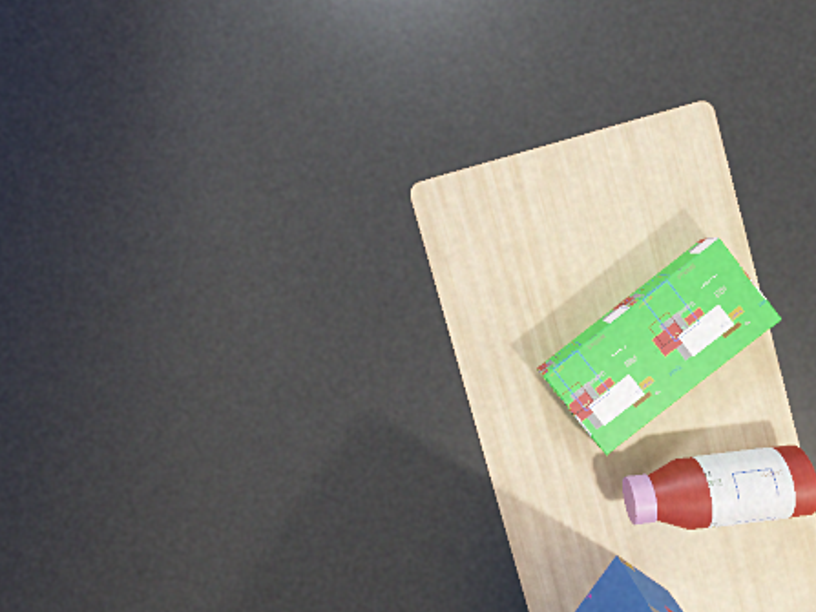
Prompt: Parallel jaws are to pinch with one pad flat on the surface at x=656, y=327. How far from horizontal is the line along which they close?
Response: 90 deg.

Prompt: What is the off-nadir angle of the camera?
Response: 4 deg.

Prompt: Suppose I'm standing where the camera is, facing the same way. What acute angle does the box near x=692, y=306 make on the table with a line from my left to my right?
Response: 39 deg.

